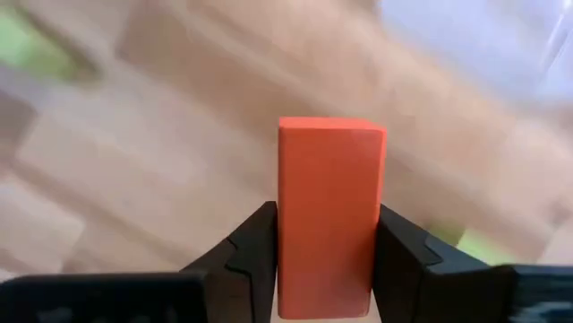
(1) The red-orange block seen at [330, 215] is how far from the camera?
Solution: 8.1 centimeters
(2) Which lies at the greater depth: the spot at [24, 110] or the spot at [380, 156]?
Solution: The spot at [24, 110]
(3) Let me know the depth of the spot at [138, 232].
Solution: 17.1 centimeters
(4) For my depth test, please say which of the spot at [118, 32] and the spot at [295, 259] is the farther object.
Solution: The spot at [118, 32]
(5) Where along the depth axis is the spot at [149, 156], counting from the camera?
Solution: 17.0 centimeters
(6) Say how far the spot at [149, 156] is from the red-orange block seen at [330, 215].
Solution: 13.2 centimeters
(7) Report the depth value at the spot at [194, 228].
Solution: 17.4 centimeters
